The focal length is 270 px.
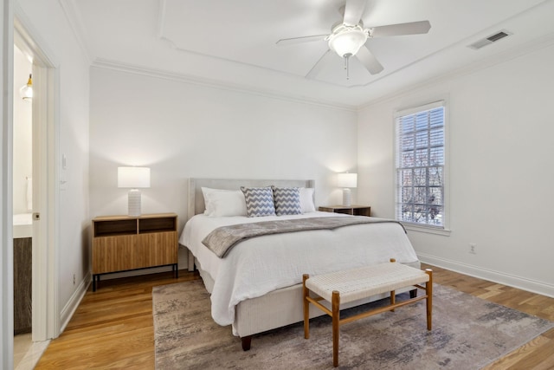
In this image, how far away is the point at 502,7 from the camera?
227cm

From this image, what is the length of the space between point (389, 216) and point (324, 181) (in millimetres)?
1241

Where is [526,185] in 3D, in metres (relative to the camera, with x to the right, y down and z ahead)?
(2.73, 0.01, 2.90)

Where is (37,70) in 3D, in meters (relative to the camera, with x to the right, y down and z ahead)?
(-1.74, -0.83, 1.93)

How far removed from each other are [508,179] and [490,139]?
53 cm

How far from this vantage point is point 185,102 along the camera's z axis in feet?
12.2

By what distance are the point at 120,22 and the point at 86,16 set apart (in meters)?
0.27

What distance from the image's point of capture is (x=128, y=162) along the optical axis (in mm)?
3412

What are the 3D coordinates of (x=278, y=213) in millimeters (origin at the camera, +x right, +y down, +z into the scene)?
(17, 380, 3529)

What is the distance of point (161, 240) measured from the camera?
10.4 feet

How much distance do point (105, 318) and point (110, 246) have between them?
0.86m

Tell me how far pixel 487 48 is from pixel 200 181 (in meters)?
3.84

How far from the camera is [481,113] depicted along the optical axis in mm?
3285

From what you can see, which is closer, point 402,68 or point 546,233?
point 546,233

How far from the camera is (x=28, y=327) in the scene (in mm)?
2020

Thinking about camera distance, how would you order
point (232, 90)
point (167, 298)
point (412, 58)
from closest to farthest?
point (167, 298) < point (412, 58) < point (232, 90)

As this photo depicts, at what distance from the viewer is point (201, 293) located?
2832 millimetres

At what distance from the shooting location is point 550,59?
107 inches

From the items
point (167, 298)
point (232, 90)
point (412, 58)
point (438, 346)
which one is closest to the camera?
point (438, 346)

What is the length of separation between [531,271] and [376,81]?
2979 mm

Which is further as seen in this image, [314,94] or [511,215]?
[314,94]

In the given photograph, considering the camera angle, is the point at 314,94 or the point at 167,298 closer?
the point at 167,298

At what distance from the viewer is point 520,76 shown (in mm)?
2951
